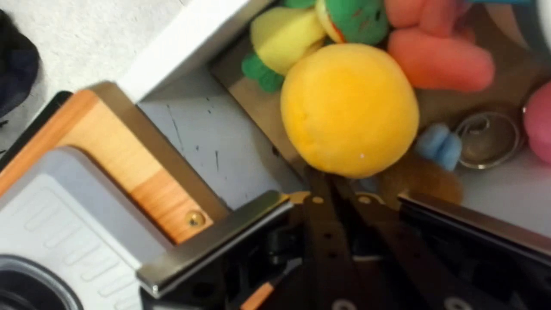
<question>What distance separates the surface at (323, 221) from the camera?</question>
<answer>10.6 cm</answer>
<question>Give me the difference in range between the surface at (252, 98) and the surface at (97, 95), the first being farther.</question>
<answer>8.2 cm</answer>
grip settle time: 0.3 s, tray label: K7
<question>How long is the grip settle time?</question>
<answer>0.3 seconds</answer>
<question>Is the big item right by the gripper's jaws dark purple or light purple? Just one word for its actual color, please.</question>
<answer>Yellow</answer>
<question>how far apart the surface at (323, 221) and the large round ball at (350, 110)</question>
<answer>4.9 cm</answer>
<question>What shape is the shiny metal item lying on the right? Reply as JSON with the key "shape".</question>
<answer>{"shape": "round"}</answer>
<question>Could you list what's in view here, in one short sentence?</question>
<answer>I can see a yellow plush ball, other colorful soft toys, a shiny metal item, a piece of wood, a pale plastic device and the gripper.</answer>
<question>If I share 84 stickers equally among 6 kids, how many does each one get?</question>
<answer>Each kid gets 14 stickers.</answer>
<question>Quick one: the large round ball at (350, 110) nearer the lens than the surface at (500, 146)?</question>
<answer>yep</answer>
